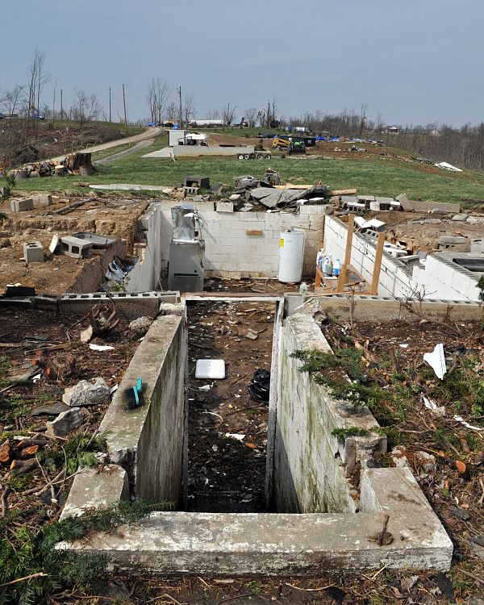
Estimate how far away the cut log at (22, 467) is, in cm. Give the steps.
Opposite edges: (10, 467), (38, 465)
True size ~ 18.1 cm
Size in the image = sqrt((38 - 10)**2 + (467 - 465)**2) = 28 px
Focal length ~ 500 px
Depth = focal length * true size / size in the image = 500 * 18.1 / 28 = 323.2 cm
